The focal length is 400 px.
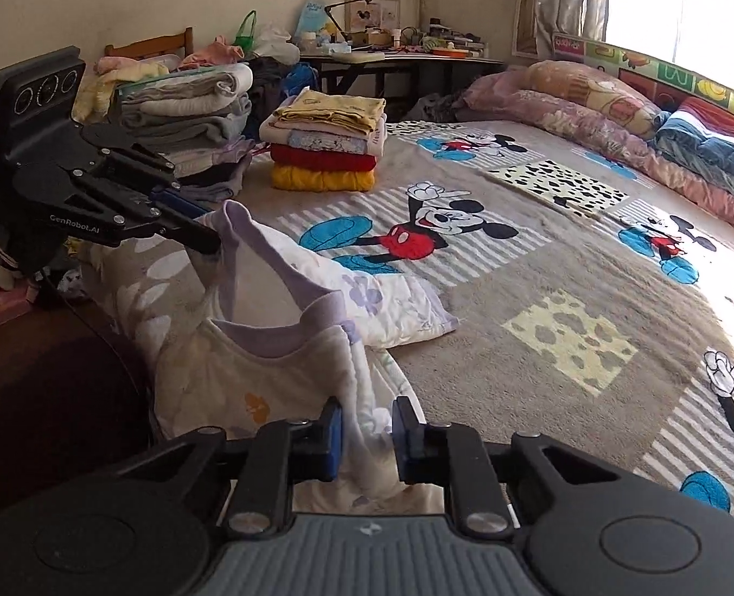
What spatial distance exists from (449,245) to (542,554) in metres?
0.557

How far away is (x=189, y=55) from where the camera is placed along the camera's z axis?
1432 millimetres

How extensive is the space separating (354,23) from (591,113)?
1.329 meters

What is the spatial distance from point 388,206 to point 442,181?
0.595ft

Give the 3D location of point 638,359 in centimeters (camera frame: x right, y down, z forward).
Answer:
(32.7, 7.2, 40.5)

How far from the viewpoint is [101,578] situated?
1.44 inches

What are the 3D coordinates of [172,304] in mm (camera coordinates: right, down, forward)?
(-244, 7, 469)

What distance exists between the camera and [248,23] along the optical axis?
134.1 centimetres

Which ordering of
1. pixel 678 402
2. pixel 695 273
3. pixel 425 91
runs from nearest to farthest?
1. pixel 678 402
2. pixel 695 273
3. pixel 425 91

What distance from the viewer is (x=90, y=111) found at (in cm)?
102.9

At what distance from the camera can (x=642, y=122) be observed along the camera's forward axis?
1.049 metres

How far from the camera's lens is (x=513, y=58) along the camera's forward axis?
1.721 m

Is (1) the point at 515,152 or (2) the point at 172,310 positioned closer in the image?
(2) the point at 172,310

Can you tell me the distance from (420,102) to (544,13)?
81.6 centimetres

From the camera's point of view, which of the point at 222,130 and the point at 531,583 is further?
the point at 222,130

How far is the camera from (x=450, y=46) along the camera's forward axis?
1.628m

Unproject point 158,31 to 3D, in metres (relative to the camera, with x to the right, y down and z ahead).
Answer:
(-0.927, -1.197, 1.338)

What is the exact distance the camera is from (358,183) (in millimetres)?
731

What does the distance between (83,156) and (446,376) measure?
14.14 inches

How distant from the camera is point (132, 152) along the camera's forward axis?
22.7 centimetres

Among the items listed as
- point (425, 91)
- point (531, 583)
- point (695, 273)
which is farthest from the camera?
point (425, 91)

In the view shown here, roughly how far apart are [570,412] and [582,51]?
1743mm

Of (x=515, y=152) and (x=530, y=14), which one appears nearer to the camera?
(x=515, y=152)
